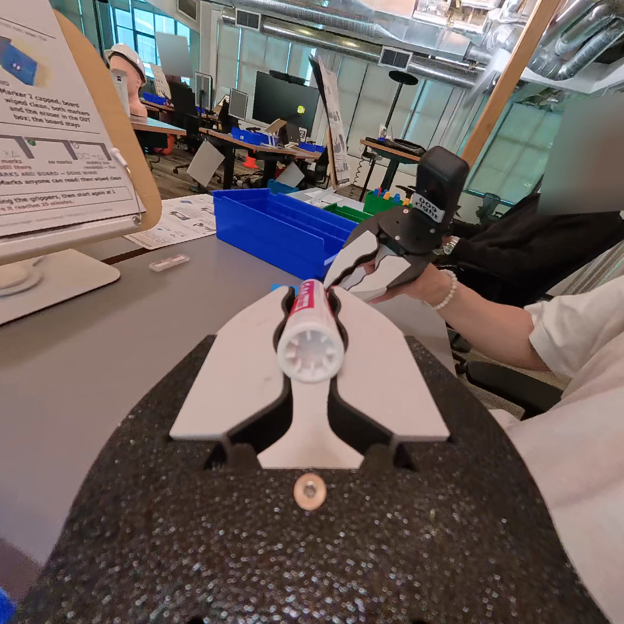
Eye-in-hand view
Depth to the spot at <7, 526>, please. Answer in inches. 6.6 in.
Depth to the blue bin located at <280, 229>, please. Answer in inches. 20.3 in.
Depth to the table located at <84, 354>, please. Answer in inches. 11.1 in.
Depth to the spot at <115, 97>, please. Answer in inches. 13.6 in.
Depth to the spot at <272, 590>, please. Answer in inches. 1.5 in.
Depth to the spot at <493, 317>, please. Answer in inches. 16.1 in.
